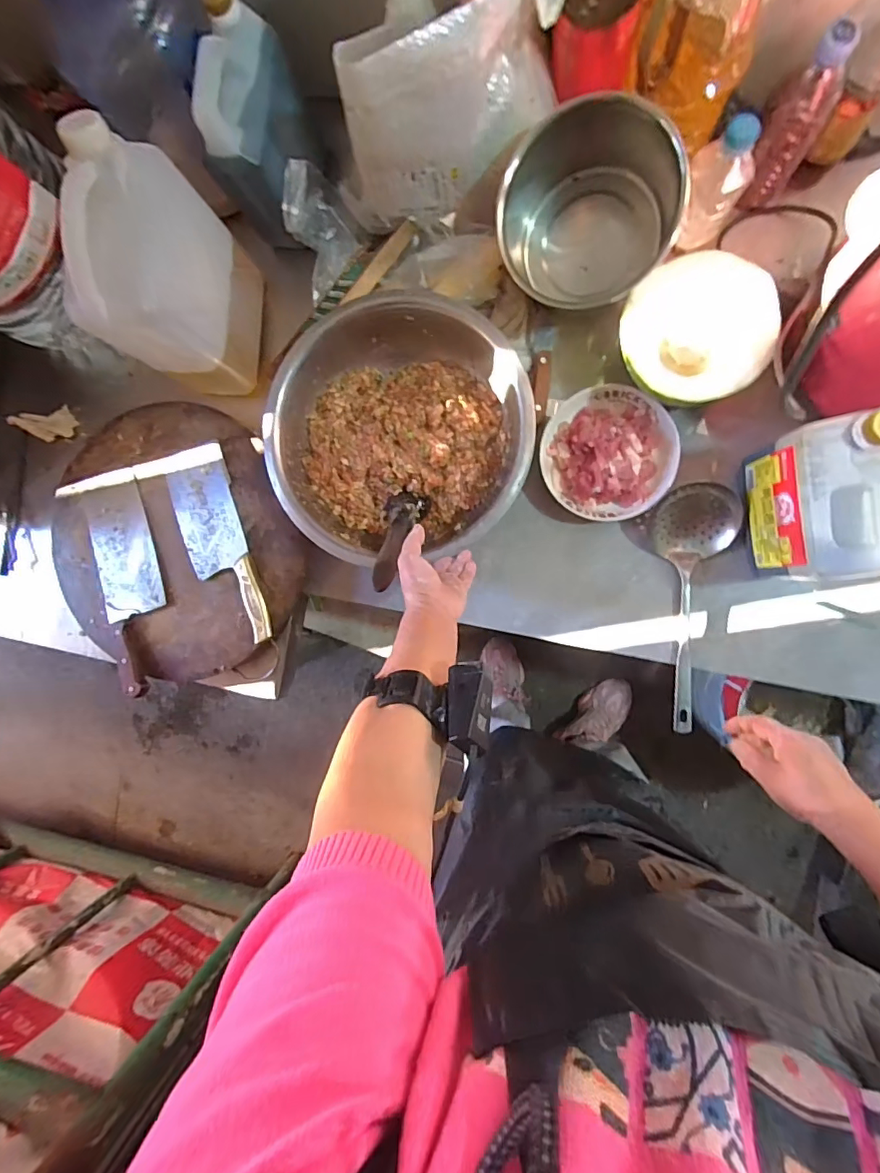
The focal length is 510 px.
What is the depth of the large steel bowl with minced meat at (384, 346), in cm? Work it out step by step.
Endpoints: (372, 294), (370, 566)
Real size ≈ 36.9 cm
Size in the image = √((372 − 370)² + (566 − 294)²) = 272 px
Distance from the camera = focal length × real size ÷ size in the image = 510 × 36.9 ÷ 272 = 69.2 cm
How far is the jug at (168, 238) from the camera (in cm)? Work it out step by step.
Endpoints: (69, 114), (251, 392)
Real size ≈ 41.7 cm
Size in the image = √((251 − 69)² + (392 − 114)²) = 332 px
Distance from the camera = focal length × real size ÷ size in the image = 510 × 41.7 ÷ 332 = 64.1 cm
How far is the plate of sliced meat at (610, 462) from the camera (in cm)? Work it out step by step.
Endpoints: (539, 453), (680, 453)
Real size ≈ 18.5 cm
Size in the image = 680 − 539 = 141 px
Distance from the camera = focal length × real size ÷ size in the image = 510 × 18.5 ÷ 141 = 66.9 cm
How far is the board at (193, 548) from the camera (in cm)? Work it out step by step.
Endpoints: (178, 402), (178, 683)
Real size ≈ 41.6 cm
Size in the image = 683 − 402 = 281 px
Distance from the camera = focal length × real size ÷ size in the image = 510 × 41.6 ÷ 281 = 75.5 cm
